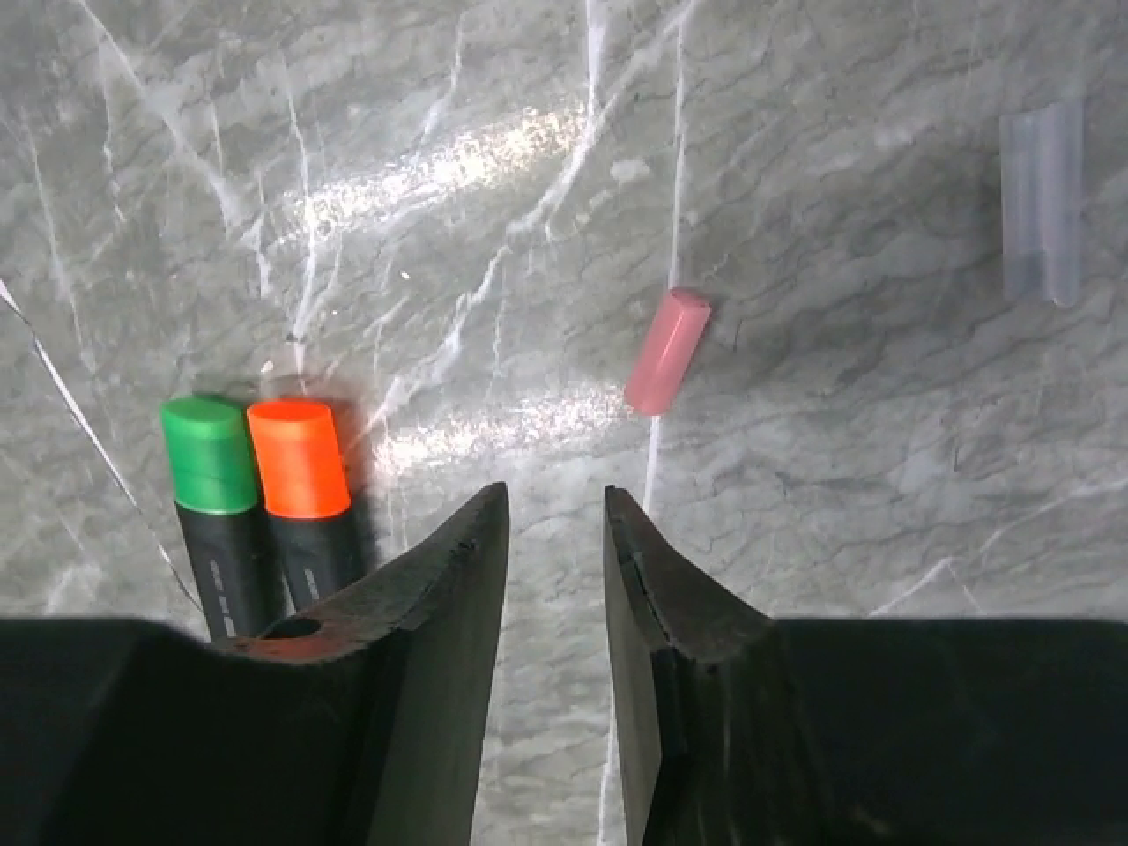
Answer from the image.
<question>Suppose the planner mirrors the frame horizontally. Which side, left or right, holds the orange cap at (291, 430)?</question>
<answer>right</answer>
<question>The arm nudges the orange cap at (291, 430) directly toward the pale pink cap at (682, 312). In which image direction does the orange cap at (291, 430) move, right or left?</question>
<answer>right</answer>
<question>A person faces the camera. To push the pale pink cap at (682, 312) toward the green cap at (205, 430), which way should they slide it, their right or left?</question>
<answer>right</answer>
